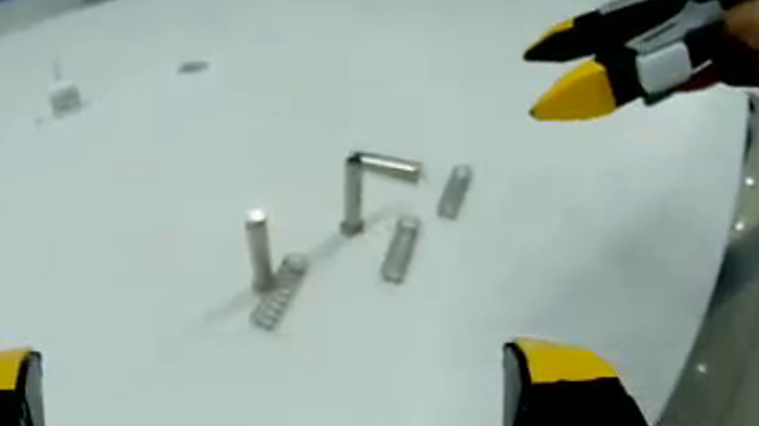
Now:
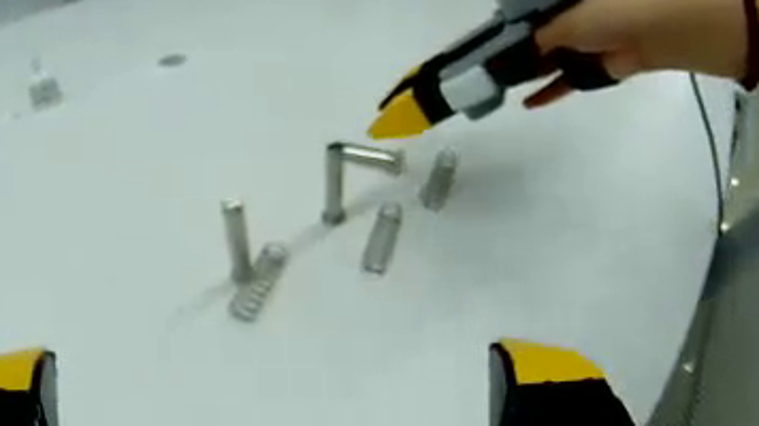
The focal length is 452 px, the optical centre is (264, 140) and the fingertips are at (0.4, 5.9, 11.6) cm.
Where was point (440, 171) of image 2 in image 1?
[456, 182]
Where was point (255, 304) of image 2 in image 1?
[276, 313]
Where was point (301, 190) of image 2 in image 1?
[320, 201]
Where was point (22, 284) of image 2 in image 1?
[41, 292]
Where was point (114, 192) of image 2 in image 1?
[135, 202]
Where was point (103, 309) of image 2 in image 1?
[124, 319]
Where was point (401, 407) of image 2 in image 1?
[416, 413]
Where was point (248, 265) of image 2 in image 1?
[269, 275]
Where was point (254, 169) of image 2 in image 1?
[272, 177]
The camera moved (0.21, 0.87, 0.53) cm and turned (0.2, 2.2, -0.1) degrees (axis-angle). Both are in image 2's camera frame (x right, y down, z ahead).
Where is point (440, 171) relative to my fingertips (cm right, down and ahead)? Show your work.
In image 1: (456, 182)
Lens distortion: too large to triangulate
Estimated depth ≈ 32.5 cm
Right of the camera ≈ 13.3 cm
Down from the camera ≈ 2.4 cm
From the fingertips = (right, down, depth) − fingertips = (13.3, 2.4, 32.5) − (0.4, 5.9, 11.6) = (12.9, -3.5, 20.9) cm
Would closing now pinch that exact spot? no
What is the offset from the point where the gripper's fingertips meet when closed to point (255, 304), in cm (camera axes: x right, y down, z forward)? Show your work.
In image 1: (276, 313)
Lens distortion: too large to triangulate
Estimated depth ≈ 24.5 cm
Right of the camera ≈ -0.5 cm
Down from the camera ≈ 9.3 cm
From the fingertips = (right, down, depth) − fingertips = (-0.5, 9.3, 24.5) − (0.4, 5.9, 11.6) = (-0.9, 3.4, 12.9) cm
Would closing now pinch that exact spot? no
